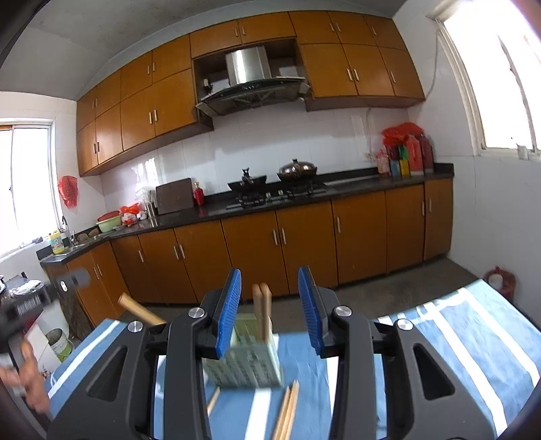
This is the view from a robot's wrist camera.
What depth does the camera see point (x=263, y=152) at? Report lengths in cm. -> Point (x=263, y=152) sits about 184.4 centimeters away.
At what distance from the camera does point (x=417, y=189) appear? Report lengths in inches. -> 50.6 inches from the camera.
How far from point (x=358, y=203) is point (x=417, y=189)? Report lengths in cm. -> About 52.5 centimeters, straight-line.
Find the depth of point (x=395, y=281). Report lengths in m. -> The camera is 1.409 meters from point (x=395, y=281).
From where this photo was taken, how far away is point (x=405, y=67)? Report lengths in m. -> Depth: 1.221 meters.
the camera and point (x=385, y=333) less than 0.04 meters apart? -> No
